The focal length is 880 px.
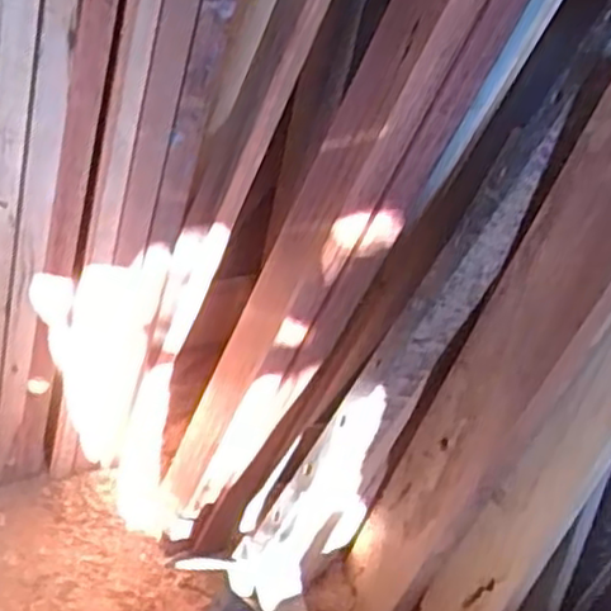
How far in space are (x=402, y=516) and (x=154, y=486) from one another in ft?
1.628

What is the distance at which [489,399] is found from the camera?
2.941 ft

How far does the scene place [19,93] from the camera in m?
0.952

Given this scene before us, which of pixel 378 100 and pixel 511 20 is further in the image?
pixel 378 100

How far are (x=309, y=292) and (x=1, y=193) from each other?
0.374m

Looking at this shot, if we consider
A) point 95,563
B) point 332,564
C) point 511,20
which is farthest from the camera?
point 95,563

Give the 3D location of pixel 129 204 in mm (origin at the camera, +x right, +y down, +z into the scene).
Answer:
(-207, -118, 1054)

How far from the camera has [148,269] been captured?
3.762 feet

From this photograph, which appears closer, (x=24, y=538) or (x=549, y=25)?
(x=549, y=25)

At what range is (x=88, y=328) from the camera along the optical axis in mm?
1214

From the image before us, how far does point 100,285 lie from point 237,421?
25.6 centimetres

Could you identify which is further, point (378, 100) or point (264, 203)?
point (264, 203)

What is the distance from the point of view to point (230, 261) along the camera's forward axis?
1462 mm

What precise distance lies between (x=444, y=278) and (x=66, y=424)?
0.697 m

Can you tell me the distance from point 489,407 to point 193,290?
48.4cm

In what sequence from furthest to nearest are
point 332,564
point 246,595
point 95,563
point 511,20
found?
point 95,563
point 332,564
point 246,595
point 511,20

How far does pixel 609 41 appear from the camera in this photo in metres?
0.778

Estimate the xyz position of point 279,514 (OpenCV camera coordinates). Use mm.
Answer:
(-30, 239, 1004)

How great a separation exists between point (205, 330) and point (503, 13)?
86.4 cm

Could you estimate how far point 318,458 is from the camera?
0.957 meters

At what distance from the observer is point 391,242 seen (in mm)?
928

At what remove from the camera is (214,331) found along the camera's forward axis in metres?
1.548

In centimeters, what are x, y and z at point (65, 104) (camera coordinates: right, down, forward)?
(-25.6, -21.4, 96.2)
